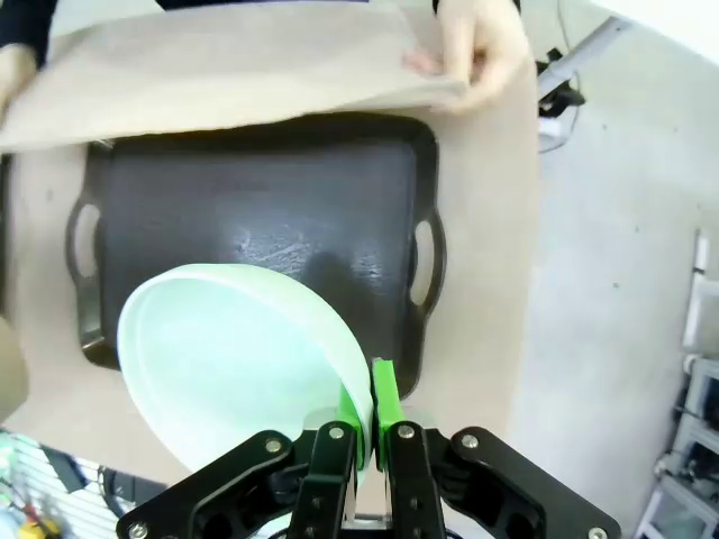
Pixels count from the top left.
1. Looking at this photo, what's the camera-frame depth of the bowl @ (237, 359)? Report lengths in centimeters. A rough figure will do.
17 centimeters
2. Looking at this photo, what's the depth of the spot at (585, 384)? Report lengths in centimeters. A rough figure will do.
138 centimeters
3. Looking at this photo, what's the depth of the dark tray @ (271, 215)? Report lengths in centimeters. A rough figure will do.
41 centimeters
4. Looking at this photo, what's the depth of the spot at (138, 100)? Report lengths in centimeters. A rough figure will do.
40 centimeters
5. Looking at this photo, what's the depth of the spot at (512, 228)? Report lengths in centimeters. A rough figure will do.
42 centimeters
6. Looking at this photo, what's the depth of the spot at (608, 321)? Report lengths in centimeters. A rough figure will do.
136 centimeters
